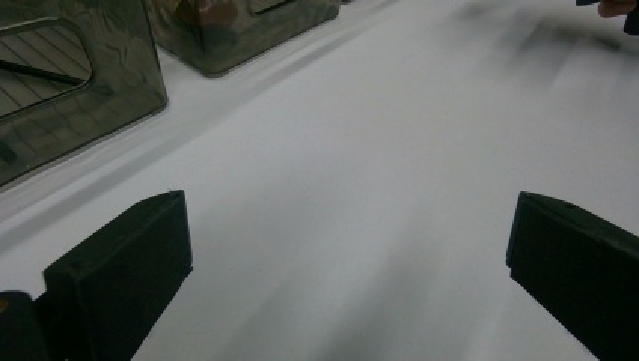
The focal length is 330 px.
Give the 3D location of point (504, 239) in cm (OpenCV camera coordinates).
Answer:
(9.5, 3.1, 16.7)

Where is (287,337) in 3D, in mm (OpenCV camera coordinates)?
(-13, 61, 126)

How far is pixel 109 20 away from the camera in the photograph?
144 mm

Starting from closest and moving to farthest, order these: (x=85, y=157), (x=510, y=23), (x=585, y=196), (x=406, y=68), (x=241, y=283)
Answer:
(x=241, y=283), (x=85, y=157), (x=585, y=196), (x=406, y=68), (x=510, y=23)

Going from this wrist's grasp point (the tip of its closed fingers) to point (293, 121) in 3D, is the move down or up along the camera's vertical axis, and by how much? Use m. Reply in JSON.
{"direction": "up", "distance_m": 0.044}

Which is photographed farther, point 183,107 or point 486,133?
point 486,133

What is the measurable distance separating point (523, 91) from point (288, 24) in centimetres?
19.2

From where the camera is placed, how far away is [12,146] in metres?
0.142

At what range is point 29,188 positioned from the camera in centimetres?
15.1

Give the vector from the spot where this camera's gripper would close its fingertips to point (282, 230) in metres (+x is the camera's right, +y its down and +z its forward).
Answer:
(-0.027, 0.016, 0.041)

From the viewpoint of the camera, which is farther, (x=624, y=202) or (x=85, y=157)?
(x=624, y=202)

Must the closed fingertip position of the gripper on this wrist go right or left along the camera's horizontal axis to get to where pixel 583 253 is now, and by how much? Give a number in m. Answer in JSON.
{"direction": "right", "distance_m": 0.042}

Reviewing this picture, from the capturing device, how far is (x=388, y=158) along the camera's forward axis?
0.634ft

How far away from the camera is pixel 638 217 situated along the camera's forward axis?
0.620 feet

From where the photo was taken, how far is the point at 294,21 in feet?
0.821

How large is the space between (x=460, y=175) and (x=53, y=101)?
209 mm

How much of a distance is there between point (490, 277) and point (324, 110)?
134mm

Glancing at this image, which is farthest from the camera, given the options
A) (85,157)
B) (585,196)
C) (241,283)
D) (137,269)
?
(585,196)

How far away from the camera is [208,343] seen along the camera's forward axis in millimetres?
121

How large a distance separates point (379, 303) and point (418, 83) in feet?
0.569

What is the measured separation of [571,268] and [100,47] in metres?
0.189

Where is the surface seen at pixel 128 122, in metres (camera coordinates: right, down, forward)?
(-0.106, -0.032, 0.180)

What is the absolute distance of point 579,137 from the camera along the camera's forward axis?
9.06 inches

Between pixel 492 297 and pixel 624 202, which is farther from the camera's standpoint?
pixel 624 202

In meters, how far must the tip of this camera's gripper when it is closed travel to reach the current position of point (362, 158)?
0.081

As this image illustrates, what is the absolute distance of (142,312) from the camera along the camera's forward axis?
6.6 cm

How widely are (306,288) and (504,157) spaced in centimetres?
15.3
